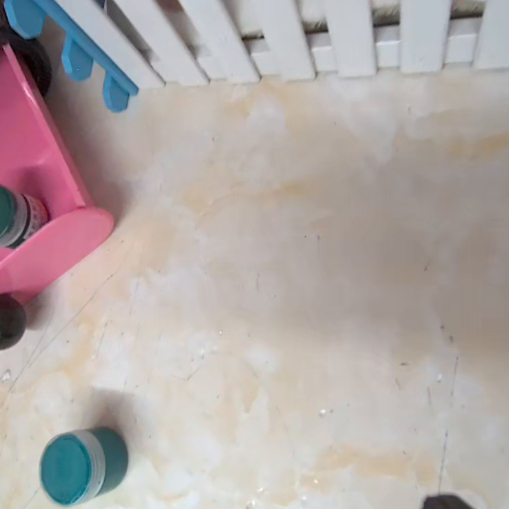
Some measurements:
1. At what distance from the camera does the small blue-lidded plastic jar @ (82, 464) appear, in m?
0.231
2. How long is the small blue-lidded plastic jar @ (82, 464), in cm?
4.5
